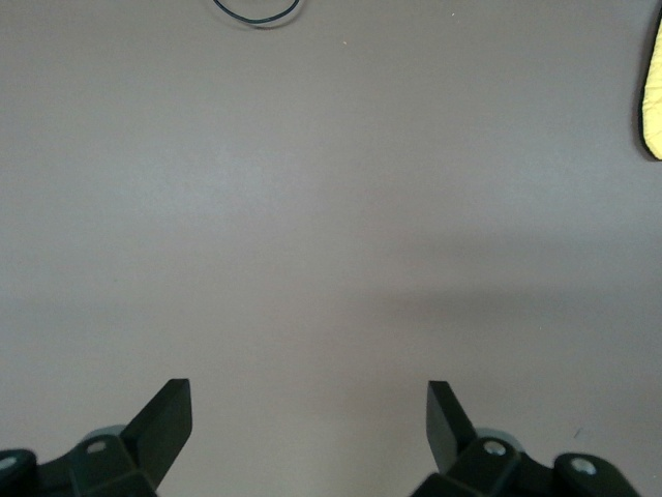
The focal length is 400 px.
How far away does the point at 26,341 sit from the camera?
621 mm

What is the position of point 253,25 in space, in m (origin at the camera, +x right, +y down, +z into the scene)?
(-0.115, -0.324, 0.567)

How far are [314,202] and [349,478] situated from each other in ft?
1.434

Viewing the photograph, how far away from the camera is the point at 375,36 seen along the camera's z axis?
56.5 centimetres

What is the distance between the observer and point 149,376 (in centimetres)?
62.3

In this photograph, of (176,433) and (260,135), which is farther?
(260,135)

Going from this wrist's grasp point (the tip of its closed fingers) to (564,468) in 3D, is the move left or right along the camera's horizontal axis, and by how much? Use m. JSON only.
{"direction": "right", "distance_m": 0.066}

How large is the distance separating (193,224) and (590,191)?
0.584 m

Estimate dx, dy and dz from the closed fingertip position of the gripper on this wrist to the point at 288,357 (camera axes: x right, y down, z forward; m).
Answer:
(-0.060, 0.098, 0.449)

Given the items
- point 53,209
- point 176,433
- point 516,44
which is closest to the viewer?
point 176,433

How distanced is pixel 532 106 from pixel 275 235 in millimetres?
414

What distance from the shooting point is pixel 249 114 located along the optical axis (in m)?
0.579

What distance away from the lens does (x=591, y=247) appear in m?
0.587

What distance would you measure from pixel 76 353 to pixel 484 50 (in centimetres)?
76.2

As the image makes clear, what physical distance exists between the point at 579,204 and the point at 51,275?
801 mm

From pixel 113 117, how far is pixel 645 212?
2.600 feet

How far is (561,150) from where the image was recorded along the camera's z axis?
22.60 inches

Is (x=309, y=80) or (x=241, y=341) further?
(x=241, y=341)

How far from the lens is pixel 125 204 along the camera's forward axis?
1.957 ft

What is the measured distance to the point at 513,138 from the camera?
0.574 meters

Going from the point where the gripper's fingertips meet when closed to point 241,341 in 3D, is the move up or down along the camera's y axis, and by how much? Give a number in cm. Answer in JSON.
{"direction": "down", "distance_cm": 7.3}

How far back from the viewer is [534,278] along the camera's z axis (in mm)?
592

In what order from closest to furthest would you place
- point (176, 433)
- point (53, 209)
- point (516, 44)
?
1. point (176, 433)
2. point (516, 44)
3. point (53, 209)

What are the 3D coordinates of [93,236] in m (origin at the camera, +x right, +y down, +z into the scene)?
(-0.364, -0.025, 0.602)

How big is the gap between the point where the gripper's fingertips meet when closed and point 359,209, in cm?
44.4

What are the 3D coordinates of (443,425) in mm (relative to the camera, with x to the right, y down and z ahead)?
(34, 54, 126)
